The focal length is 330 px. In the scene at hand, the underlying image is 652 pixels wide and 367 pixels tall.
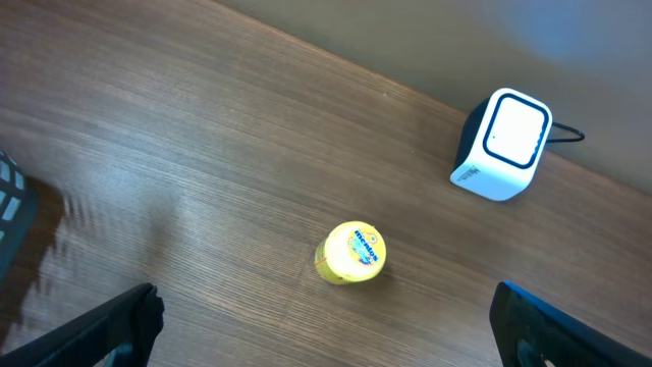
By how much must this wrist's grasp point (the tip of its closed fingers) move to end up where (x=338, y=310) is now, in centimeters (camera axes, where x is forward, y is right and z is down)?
(28.1, 1.5, 11.0)

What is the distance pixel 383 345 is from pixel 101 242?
13.03 inches

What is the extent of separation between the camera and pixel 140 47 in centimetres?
44.1

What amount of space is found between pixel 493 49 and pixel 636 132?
0.239m

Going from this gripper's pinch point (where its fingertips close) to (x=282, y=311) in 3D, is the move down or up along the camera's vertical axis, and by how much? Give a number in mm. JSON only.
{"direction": "down", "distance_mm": 107}

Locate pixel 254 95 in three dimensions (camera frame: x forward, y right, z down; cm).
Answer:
(44.9, -9.9, -12.1)

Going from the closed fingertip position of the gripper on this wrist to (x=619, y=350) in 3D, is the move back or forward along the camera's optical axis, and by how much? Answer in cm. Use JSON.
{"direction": "back", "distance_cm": 3.6}

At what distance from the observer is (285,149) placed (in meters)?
0.431

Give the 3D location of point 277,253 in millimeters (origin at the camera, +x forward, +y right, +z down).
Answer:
(385, -57, 80)

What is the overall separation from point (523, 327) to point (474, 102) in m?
0.493

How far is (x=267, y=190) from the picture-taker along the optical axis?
0.408 m

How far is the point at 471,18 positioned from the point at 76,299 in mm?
539

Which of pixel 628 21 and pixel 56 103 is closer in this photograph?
pixel 628 21

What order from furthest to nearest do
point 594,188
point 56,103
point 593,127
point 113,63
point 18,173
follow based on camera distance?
point 594,188 → point 593,127 → point 113,63 → point 56,103 → point 18,173

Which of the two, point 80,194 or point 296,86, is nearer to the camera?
point 80,194

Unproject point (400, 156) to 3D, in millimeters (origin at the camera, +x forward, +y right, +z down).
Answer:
(461, 103, -39)

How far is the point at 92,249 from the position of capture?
0.348 metres

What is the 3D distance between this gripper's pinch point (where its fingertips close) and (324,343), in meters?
0.302

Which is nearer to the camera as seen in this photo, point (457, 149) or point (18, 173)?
point (18, 173)

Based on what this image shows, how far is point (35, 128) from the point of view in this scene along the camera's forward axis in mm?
379

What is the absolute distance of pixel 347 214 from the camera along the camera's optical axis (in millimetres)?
417

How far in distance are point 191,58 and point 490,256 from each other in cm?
48.5

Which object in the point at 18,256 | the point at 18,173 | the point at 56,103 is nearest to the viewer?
the point at 18,173

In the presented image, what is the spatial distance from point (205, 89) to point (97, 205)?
0.192 m

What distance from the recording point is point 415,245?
421 millimetres

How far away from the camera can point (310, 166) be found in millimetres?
430

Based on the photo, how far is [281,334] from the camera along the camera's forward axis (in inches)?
14.03
